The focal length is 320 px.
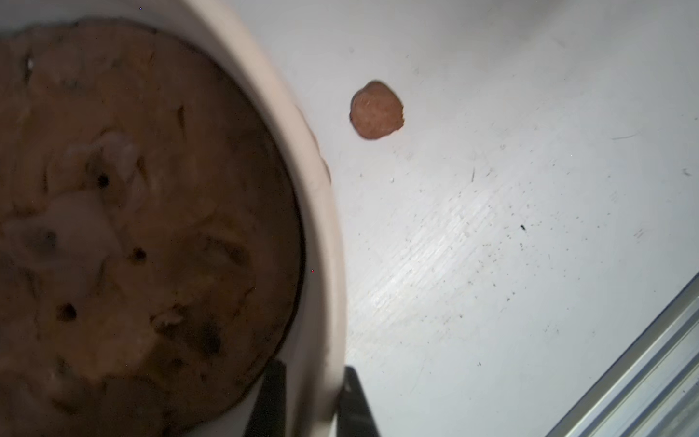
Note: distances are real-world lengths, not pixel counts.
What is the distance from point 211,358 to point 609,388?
35.0cm

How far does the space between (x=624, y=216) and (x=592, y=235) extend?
3.2cm

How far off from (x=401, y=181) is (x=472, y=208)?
0.06 metres

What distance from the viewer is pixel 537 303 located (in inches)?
11.84

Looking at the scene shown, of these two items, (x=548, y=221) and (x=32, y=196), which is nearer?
(x=32, y=196)

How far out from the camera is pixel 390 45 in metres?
0.25

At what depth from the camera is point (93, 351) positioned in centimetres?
12.8

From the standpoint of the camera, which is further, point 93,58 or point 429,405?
point 429,405

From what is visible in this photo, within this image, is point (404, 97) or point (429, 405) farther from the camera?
point (429, 405)

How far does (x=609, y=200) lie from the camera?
0.30m

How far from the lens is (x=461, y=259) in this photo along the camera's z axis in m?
0.28

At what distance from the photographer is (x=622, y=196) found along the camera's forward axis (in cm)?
30.3

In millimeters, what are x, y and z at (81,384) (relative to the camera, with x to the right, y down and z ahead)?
(-114, 66, 130)

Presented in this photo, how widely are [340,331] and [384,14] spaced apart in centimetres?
23.5

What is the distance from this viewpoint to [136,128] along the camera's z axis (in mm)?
119

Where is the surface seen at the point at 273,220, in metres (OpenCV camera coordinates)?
(-0.033, 0.001, 0.136)

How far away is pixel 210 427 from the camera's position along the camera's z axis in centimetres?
14.7

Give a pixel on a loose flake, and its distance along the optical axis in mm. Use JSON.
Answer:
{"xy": [377, 108], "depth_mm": 248}
